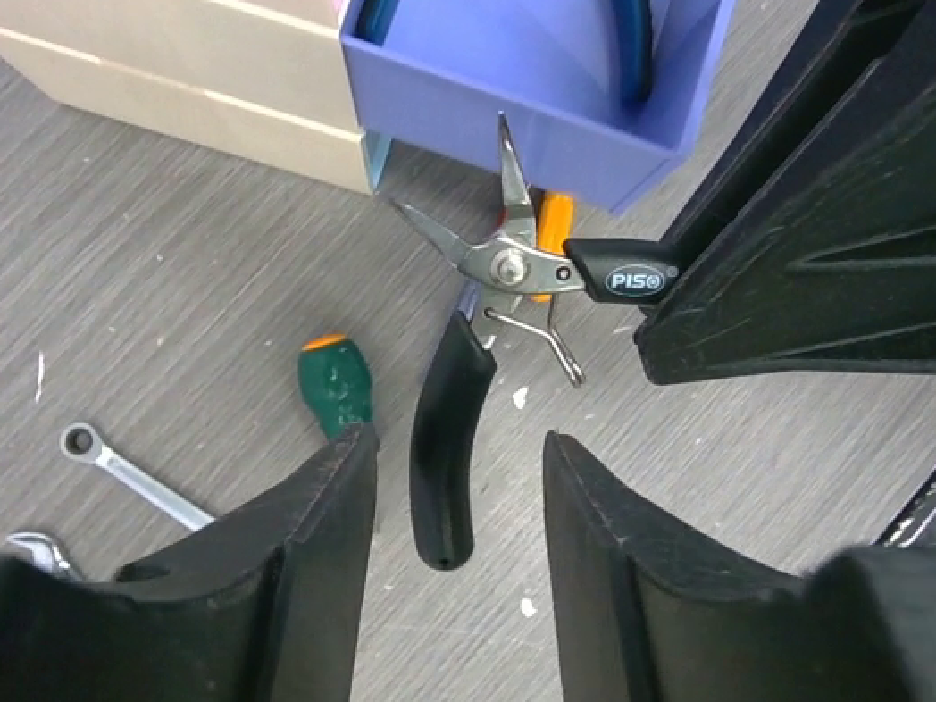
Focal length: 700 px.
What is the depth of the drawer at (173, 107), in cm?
31.0
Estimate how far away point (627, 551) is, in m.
0.083
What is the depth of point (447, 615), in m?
0.351
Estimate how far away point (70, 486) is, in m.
0.342
